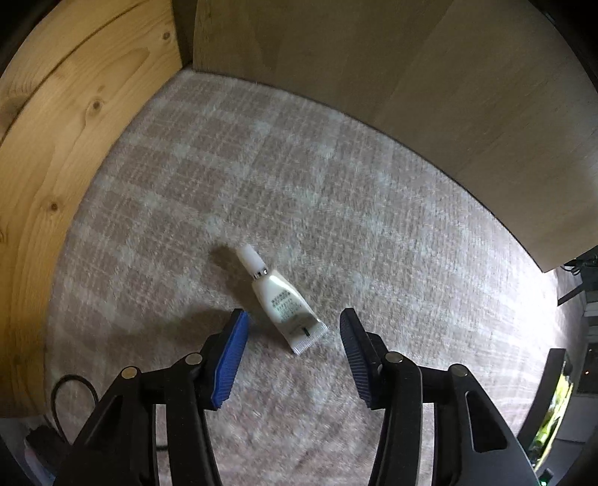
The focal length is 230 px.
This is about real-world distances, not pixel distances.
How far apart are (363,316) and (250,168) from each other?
0.365 feet

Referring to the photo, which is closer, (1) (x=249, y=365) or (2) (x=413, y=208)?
(1) (x=249, y=365)

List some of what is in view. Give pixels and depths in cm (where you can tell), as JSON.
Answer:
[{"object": "beige board", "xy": [392, 60]}, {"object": "small white tube", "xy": [281, 301], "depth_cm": 11.1}, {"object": "wooden panel", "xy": [64, 123]}]

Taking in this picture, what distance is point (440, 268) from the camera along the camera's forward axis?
144 mm

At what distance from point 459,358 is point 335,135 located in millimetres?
196

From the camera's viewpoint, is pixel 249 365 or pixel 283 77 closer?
pixel 249 365

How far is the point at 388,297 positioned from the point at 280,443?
11.4cm

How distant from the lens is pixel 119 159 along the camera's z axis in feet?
0.389

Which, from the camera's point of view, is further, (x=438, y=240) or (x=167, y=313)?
(x=438, y=240)

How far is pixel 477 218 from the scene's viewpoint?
163 mm

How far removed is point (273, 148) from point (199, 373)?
0.427 ft

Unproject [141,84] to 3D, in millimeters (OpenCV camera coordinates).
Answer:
(-132, -142, 123)

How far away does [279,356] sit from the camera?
115 mm

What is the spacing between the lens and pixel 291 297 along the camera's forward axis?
4.41 inches

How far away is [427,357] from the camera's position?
0.424 feet

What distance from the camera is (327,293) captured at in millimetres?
127

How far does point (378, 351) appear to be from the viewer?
8.1cm

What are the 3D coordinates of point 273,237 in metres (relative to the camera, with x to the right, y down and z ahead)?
(-0.013, -0.008, 0.128)
